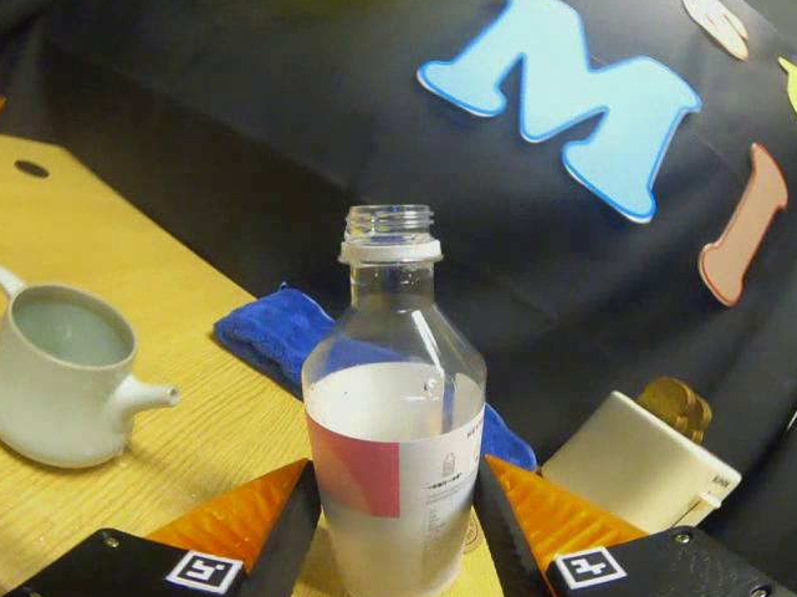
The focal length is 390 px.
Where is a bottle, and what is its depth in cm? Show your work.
Pixel: (393, 371)
Endpoints: (305, 407), (483, 407)
Size in pixels = 483 - 305 = 178 px
Actual size ≈ 4.9 cm
Distance = focal length * actual size / size in pixels = 390 * 4.9 / 178 = 10.7 cm
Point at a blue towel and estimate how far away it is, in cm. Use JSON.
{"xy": [271, 330], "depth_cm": 36.6}
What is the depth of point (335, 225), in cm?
44.4
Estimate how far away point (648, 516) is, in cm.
24.4
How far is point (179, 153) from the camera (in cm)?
42.5
